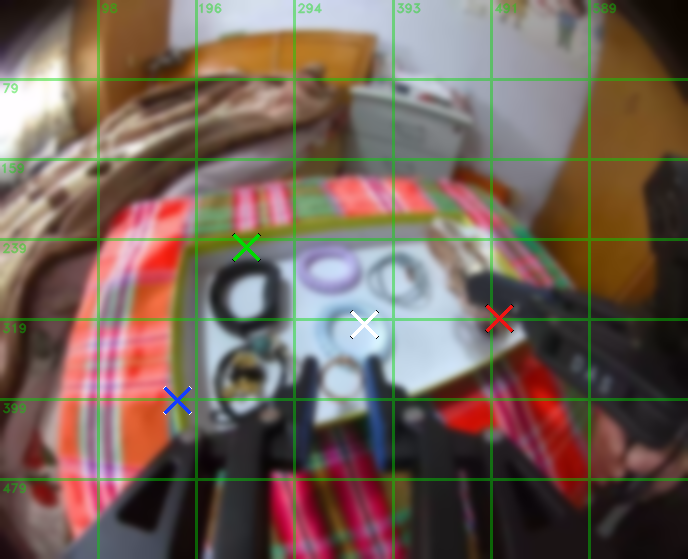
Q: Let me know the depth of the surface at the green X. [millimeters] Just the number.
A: 204
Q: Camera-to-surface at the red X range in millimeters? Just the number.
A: 175
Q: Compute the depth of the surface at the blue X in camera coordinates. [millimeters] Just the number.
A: 111
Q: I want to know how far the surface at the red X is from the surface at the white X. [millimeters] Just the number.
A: 105
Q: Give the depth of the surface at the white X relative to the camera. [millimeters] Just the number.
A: 192
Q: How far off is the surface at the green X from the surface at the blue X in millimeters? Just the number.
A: 133
